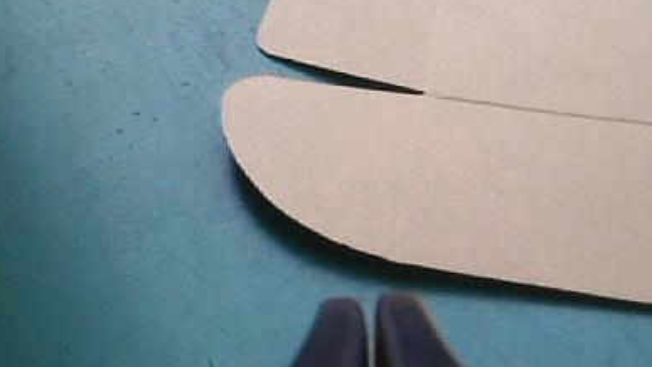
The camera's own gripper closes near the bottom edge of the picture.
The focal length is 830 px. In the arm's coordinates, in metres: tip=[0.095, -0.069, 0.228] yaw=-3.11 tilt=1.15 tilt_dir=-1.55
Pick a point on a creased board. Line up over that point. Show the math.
Creased board: pixel (647, 10)
Spot straight below the gripper: below the picture
Error right in the picture ≈ 0.164 m
Error up in the picture ≈ 0.314 m
Picture right, in the arm's axes = (cos(yaw), sin(yaw)) = (cos(-3.11), sin(-3.11)) = (-1.000, -0.032)
Picture up, in the arm's axes = (-sin(yaw), cos(yaw)) = (0.032, -1.000)
Move = error right * picture right + error up * picture up = 0.164 * (-1.000, -0.032) + 0.314 * (0.032, -1.000) = (-0.154, -0.319) m
Target = tip + move = (0.095, -0.069) + (-0.154, -0.319) = (-0.059, -0.388) m
Length of the move = sqrt((-0.154)^2 + (-0.319)^2) = 0.354 m
Lined up to begin with (within 0.02 m)? 0.354 >= 0.02, so no
